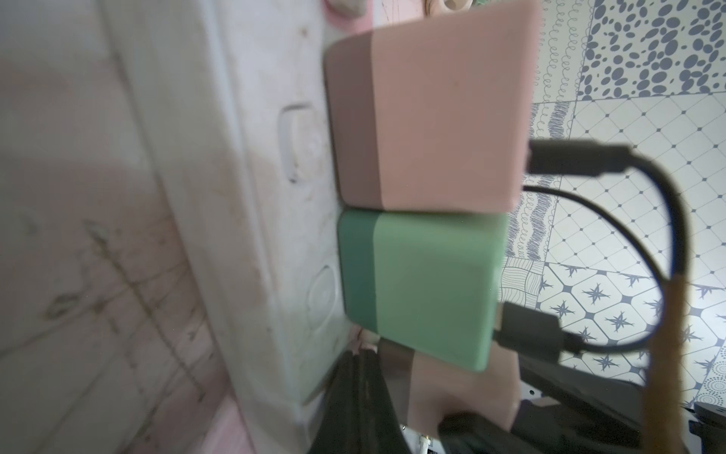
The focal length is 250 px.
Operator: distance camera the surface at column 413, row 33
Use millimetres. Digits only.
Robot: 53
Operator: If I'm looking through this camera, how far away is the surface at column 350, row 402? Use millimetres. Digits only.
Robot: 70
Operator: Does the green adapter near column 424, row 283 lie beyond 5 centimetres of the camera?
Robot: yes
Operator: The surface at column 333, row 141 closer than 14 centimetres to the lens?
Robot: yes
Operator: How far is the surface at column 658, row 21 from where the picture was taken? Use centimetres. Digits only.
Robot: 48.5
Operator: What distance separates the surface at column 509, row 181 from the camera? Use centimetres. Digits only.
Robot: 5.6
